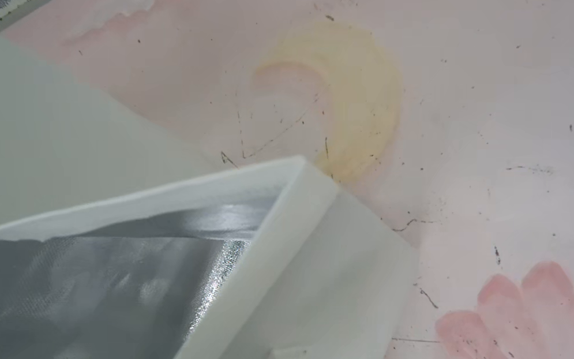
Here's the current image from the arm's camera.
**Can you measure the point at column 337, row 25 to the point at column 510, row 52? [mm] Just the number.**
150

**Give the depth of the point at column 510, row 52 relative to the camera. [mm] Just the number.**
321

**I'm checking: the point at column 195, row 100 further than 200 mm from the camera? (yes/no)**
Yes.

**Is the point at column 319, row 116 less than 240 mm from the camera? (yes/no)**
No.

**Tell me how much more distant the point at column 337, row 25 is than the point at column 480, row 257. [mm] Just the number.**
93

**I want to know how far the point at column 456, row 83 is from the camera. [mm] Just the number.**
329

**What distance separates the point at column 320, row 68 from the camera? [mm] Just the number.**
374

